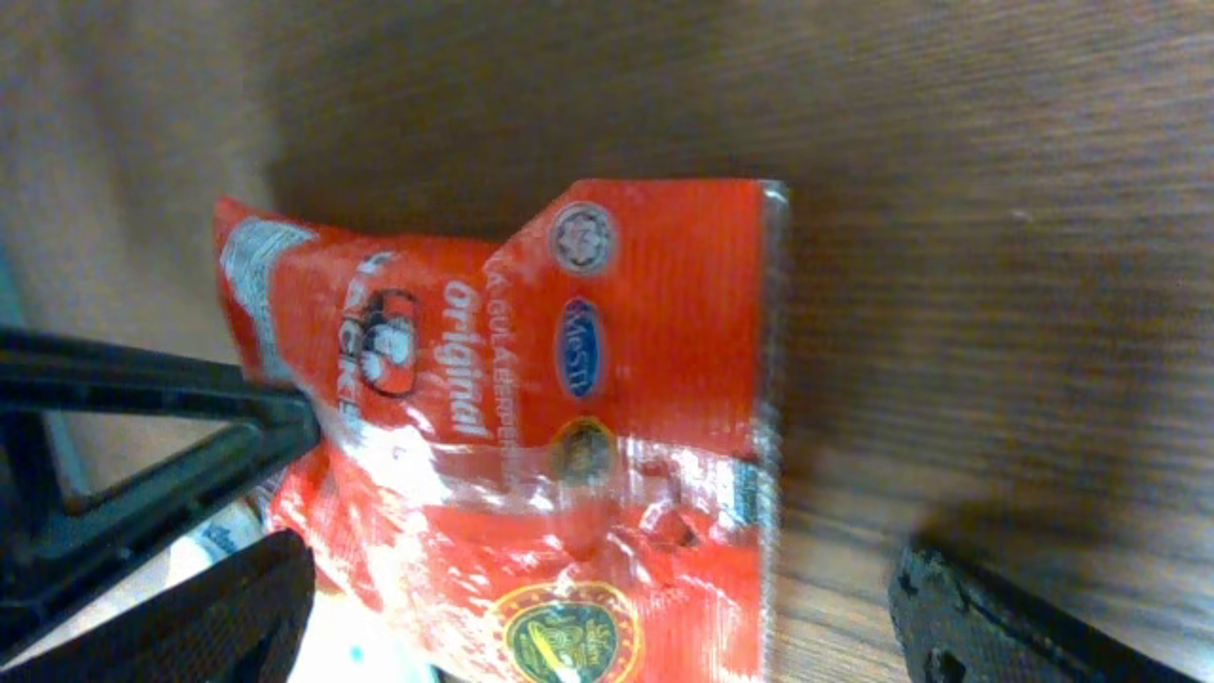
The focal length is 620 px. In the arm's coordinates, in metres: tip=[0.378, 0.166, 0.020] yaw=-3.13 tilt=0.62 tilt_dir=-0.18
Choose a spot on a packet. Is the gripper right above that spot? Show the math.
Packet: at (528, 496)
Where the gripper would land: (626, 541)
Error right in the picture ≈ -0.016 m
Error up in the picture ≈ 0.005 m
Picture right, in the arm's axes = (cos(yaw), sin(yaw)) = (cos(-3.13), sin(-3.13)) = (-1.000, -0.012)
Picture up, in the arm's axes = (-sin(yaw), cos(yaw)) = (0.012, -1.000)
Move = error right * picture right + error up * picture up = -0.016 * (-1.000, -0.012) + 0.005 * (0.012, -1.000) = (0.016, -0.005) m
Goal = tip + move = (0.378, 0.166) + (0.016, -0.005) = (0.394, 0.161) m
Distance to move = sqrt(0.016^2 + (-0.005)^2) = 0.017 m
Lined up (within 0.02 m)? 0.017 < 0.02, so yes
